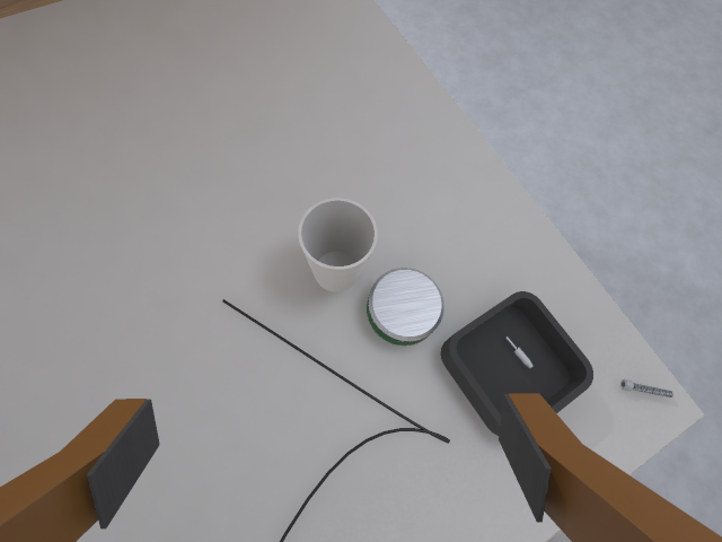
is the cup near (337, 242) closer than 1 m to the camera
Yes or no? yes
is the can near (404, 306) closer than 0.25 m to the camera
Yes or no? no
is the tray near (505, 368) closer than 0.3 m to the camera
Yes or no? no
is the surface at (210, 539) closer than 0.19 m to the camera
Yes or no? no
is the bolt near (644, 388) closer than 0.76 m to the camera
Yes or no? yes
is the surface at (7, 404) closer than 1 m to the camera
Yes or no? yes
